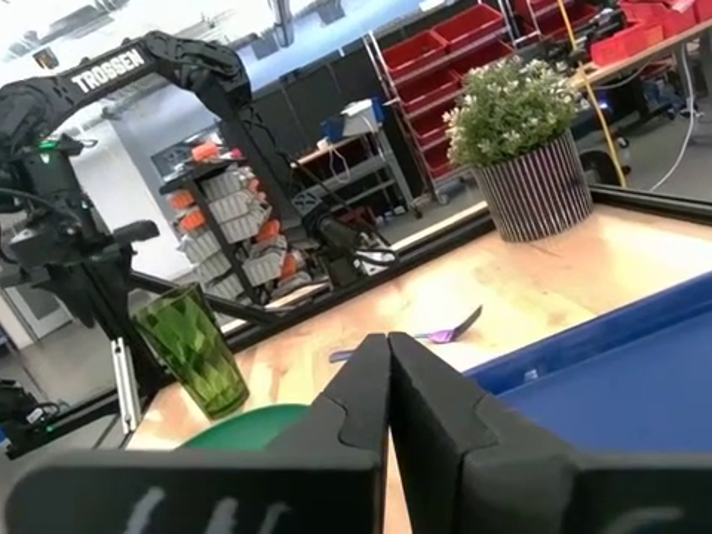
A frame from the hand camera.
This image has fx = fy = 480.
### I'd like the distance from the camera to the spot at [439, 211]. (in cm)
Close to 351.7 cm.

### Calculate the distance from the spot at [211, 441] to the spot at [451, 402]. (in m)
Best guess: 0.432 m.

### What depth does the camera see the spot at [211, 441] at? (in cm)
Its depth is about 44.9 cm.

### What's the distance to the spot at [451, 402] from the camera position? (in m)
0.072 m.

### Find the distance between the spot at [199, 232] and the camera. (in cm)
Approximately 243.8 cm.

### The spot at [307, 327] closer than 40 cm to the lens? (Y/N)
N

